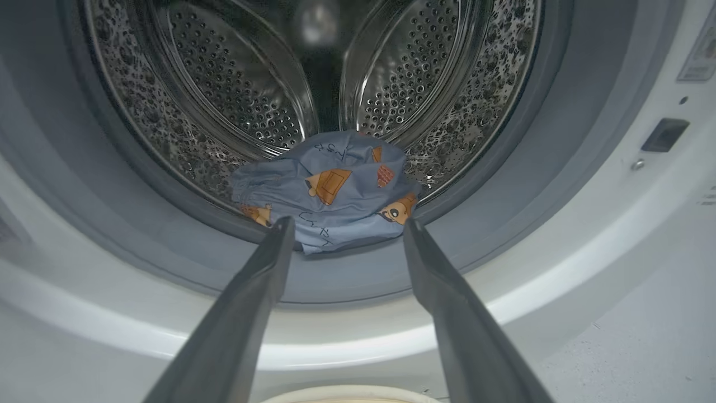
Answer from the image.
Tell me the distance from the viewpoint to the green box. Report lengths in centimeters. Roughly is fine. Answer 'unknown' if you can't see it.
unknown
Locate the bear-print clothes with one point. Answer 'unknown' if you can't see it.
[329, 190]
